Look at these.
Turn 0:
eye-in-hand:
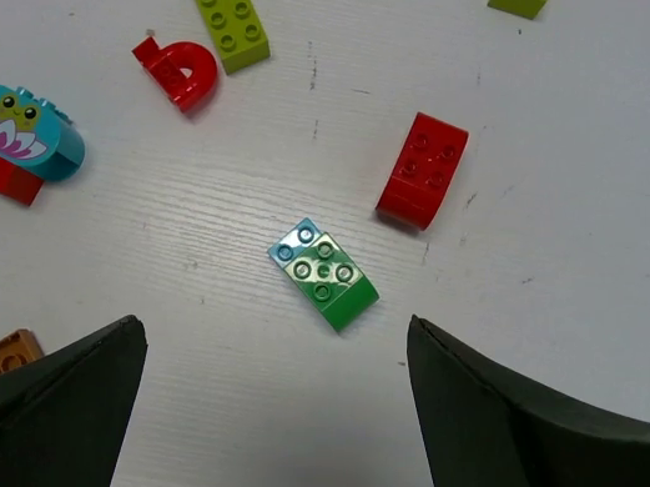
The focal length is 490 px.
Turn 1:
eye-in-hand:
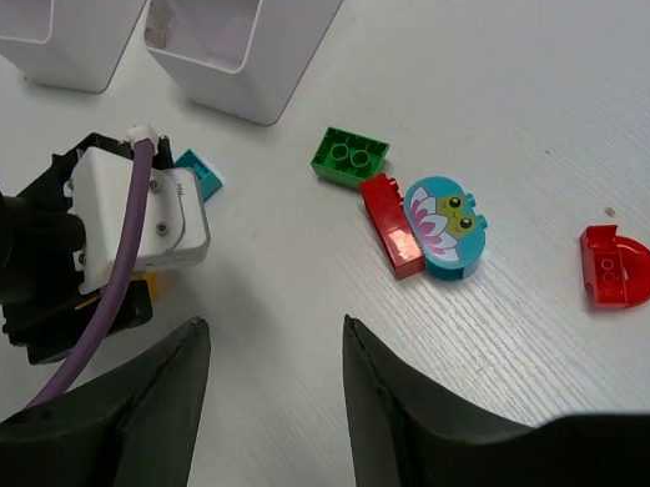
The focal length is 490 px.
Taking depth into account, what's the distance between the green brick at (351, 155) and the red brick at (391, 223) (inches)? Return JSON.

{"answer_in": 2.5}

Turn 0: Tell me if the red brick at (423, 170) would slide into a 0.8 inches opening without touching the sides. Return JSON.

{"answer": false}

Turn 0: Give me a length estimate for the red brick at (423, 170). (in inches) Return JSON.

{"answer_in": 2.4}

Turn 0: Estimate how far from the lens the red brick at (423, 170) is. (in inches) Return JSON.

{"answer_in": 10.6}

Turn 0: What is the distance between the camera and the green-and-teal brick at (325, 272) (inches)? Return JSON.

{"answer_in": 10.5}

